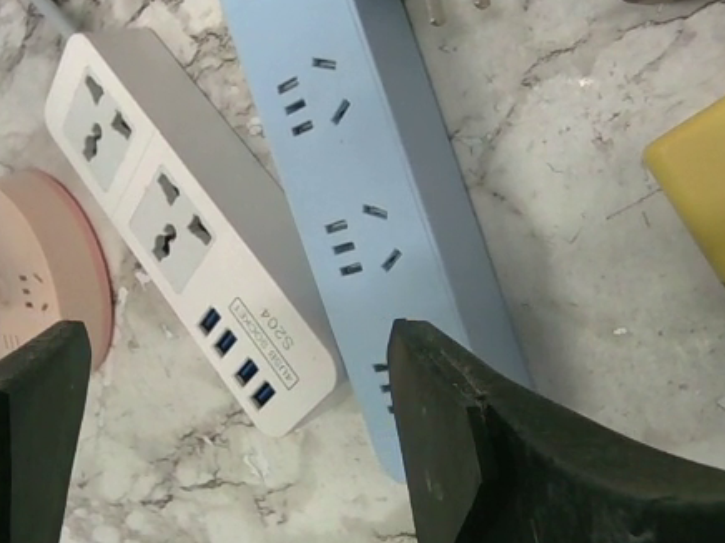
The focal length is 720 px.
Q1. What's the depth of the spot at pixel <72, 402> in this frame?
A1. 0.130 m

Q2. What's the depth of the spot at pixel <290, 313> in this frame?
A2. 0.220 m

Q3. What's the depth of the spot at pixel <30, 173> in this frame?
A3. 0.331 m

